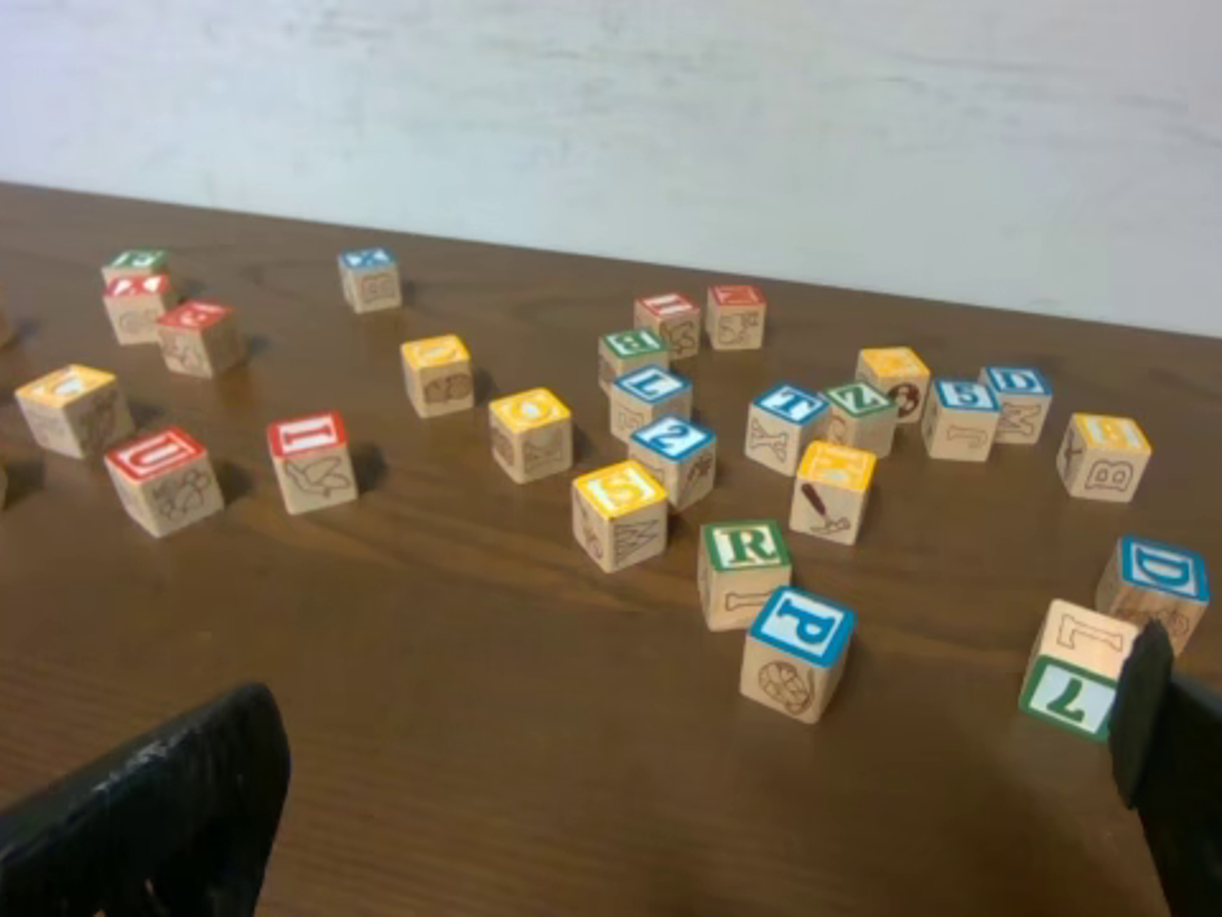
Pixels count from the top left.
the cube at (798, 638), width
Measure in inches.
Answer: Approximately 1.3 inches
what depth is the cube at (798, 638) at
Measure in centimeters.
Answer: Approximately 27.7 centimeters
